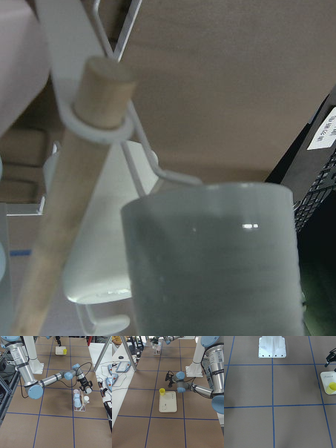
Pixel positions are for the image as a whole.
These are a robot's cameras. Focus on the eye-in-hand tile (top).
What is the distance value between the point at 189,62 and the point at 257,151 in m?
0.164

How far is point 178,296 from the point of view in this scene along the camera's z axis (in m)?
0.114

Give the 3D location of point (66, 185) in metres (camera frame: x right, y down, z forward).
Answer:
(-0.030, 0.005, 0.104)

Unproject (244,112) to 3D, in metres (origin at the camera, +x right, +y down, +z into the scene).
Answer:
(0.081, -0.058, 0.358)

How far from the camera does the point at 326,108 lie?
1.501 ft

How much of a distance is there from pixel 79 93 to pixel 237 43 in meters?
0.241

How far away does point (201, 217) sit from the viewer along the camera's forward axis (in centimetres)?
11.5

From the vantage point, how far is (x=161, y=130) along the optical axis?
338 mm

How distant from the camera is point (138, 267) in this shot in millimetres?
126

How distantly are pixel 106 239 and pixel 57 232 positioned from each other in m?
0.072

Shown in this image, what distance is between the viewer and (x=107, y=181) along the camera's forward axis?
19.7 cm

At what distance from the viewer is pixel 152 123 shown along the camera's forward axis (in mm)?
327

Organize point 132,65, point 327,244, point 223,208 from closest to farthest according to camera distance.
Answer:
point 223,208
point 132,65
point 327,244

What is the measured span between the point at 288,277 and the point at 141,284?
0.178 ft

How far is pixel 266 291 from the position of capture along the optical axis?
0.379 feet

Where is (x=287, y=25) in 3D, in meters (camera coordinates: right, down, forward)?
(0.107, -0.127, 0.300)

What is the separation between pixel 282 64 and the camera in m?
0.330

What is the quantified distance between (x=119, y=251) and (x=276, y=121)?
0.269 m

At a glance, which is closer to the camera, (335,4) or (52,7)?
(52,7)

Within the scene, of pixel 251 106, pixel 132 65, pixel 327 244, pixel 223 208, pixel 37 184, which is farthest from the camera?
pixel 327 244

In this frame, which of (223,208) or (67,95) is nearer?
(67,95)

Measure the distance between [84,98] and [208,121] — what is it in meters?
0.271

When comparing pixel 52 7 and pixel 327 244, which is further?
pixel 327 244
